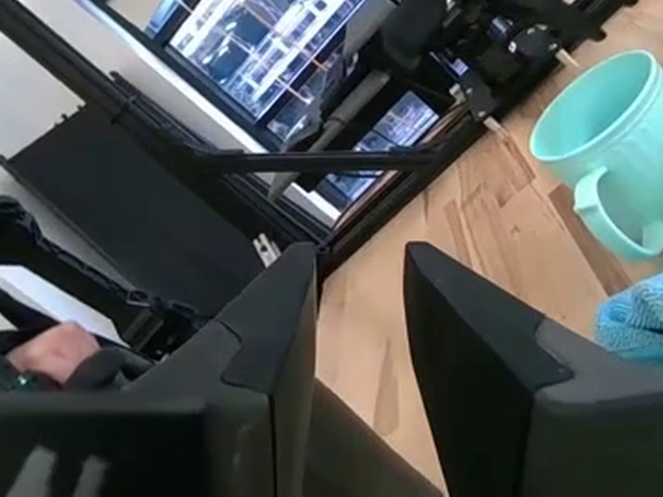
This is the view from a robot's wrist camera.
If you guide a person sharing the camera's view toward the handle by clock directions, with 12 straight ahead, is it closer to 9 o'clock or 3 o'clock?
3 o'clock
Which side edge of the image is the light turquoise mug close to, left or right?
right
